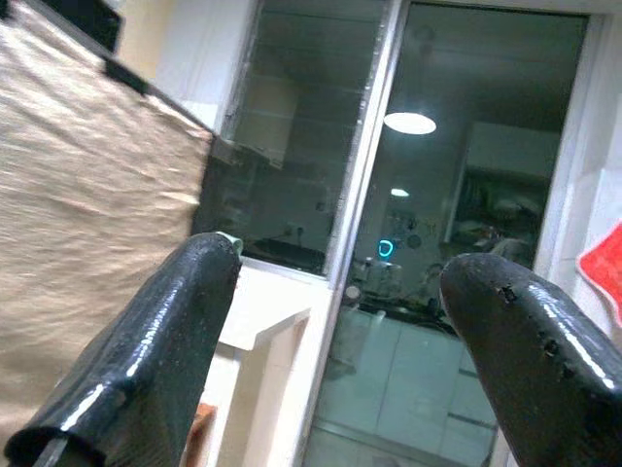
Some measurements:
Input: Range to the spot at pixel x=108, y=89?
Output: 0.330 meters
Input: Depth to the spot at pixel x=314, y=375, please.
Output: 1.160 meters
Input: For the log: distance between the spot at pixel x=131, y=113 and the spot at pixel x=314, y=375?
Output: 0.976 meters
Input: What depth does the camera see the spot at pixel x=131, y=113 at?
Output: 0.361 meters
Input: Next: the spot at pixel x=50, y=140 or the spot at pixel x=316, y=362, which is closer to the camera?
Output: the spot at pixel x=50, y=140
Input: how much behind the spot at pixel x=53, y=154 is the spot at pixel x=224, y=431
Output: 0.396 meters
Input: How distant is the spot at pixel x=224, y=431 from the spot at pixel x=108, y=89?
Output: 0.594 meters
